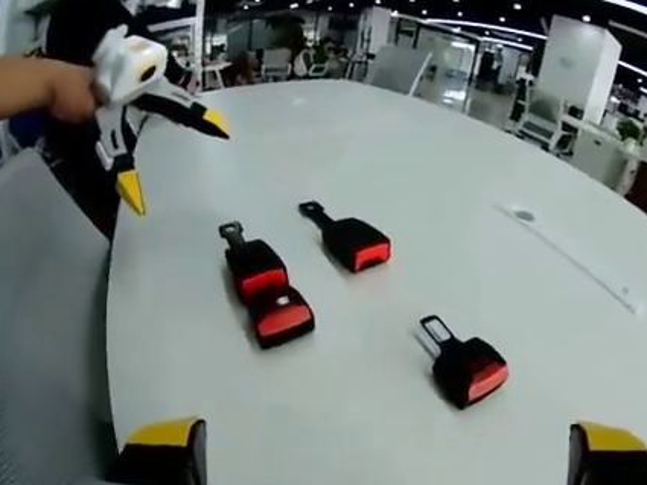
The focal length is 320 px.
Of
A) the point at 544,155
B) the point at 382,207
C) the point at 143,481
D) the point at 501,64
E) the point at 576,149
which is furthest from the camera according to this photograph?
the point at 501,64

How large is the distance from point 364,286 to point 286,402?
0.14 metres

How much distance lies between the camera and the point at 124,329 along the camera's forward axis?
268 millimetres

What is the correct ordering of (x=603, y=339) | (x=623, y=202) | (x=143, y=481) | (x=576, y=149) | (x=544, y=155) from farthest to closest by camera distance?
(x=576, y=149) > (x=544, y=155) > (x=623, y=202) > (x=603, y=339) > (x=143, y=481)

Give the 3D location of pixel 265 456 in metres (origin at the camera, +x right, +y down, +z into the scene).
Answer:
(-0.044, 0.141, 0.179)

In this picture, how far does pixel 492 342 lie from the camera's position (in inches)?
10.04

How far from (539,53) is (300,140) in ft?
17.58

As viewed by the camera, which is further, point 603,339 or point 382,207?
point 382,207

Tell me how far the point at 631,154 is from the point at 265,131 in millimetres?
3023

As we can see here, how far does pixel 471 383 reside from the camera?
0.19m

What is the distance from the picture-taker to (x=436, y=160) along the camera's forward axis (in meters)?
0.64

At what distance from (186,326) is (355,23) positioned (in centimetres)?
633.9

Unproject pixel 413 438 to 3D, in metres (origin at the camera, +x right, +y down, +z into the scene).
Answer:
(0.059, 0.136, 0.187)

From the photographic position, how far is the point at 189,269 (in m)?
0.34

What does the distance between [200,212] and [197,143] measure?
364mm

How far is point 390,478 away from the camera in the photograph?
0.540 feet

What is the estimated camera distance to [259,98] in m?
1.24

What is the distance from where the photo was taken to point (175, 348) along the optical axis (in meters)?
0.25

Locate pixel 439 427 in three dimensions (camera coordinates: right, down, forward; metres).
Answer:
(0.081, 0.133, 0.193)

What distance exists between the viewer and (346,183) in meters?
0.52

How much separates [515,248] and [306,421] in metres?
0.35

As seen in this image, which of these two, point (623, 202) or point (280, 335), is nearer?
point (280, 335)

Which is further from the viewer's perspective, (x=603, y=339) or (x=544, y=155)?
(x=544, y=155)
